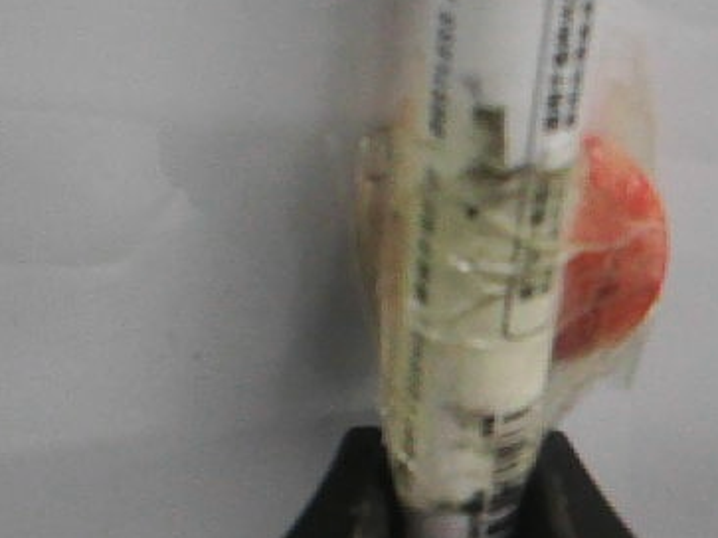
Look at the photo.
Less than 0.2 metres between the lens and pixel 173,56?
Yes
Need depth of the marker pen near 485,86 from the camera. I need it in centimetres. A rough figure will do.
9 centimetres
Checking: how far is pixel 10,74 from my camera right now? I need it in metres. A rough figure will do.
0.12 metres
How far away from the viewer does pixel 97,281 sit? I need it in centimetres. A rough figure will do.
14 centimetres
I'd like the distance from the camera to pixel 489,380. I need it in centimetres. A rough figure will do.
10 centimetres
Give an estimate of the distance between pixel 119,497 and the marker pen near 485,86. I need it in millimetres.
103 millimetres
